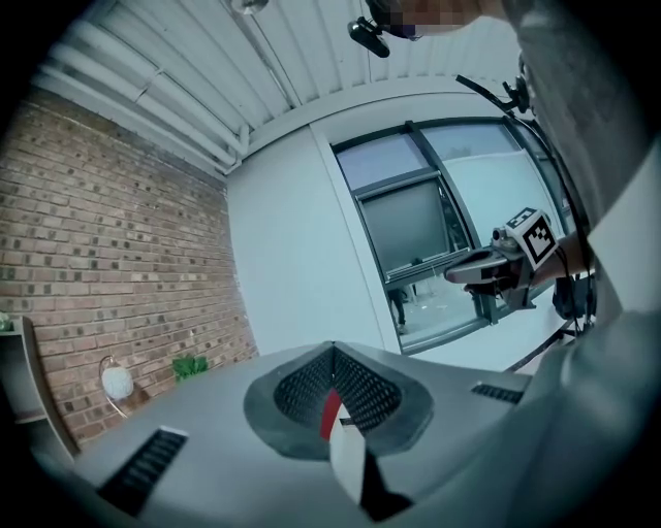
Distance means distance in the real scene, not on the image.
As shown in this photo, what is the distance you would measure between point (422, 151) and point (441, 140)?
29.1 centimetres

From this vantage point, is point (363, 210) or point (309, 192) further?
point (363, 210)

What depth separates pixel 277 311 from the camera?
119.8 centimetres

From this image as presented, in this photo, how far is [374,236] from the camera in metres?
1.48

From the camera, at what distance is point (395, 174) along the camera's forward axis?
55.70 inches

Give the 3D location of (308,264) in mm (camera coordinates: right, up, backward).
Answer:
(-172, 5, -1153)

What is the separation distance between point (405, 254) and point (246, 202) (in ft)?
5.48

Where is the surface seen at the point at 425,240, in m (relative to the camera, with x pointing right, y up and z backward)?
(0.971, 0.254, -1.478)

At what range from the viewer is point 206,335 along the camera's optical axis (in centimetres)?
83.6

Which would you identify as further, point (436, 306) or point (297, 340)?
point (436, 306)

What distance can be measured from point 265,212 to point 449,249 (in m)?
1.89

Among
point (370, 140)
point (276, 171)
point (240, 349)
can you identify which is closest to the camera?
point (240, 349)

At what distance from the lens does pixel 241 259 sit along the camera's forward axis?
51.84 inches

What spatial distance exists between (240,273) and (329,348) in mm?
1470

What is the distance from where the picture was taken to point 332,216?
1.14 m

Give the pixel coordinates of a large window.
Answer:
[412,222]

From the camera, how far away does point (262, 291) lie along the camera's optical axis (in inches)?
48.82

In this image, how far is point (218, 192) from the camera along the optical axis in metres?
1.30
